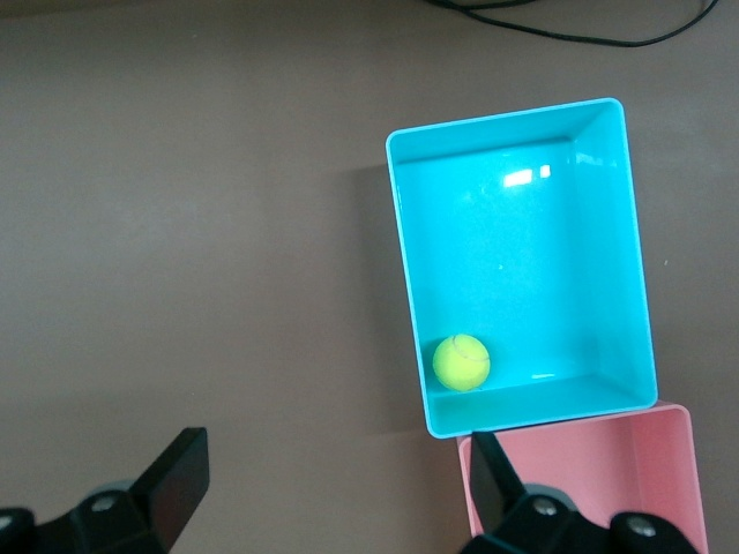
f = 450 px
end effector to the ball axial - 13 inches
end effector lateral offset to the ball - right 5 inches
